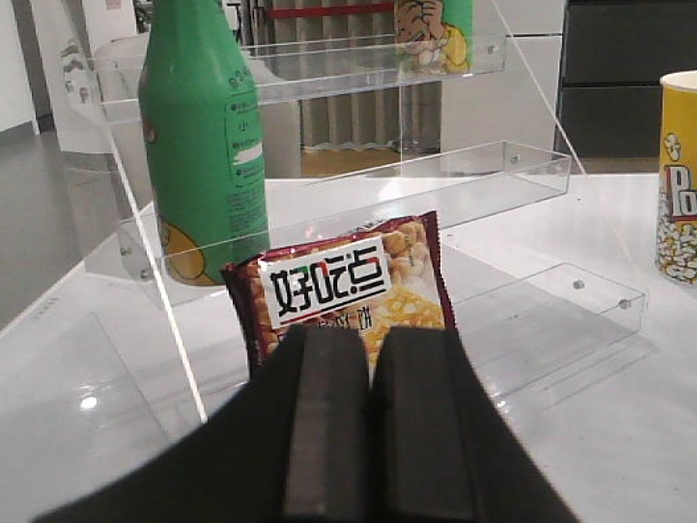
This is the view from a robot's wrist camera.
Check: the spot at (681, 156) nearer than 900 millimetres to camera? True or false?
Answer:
True
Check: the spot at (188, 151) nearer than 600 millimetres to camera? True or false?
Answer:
True
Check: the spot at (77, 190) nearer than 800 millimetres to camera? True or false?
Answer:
True
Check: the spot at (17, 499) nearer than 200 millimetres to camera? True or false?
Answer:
False
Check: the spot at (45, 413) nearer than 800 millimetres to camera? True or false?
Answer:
True
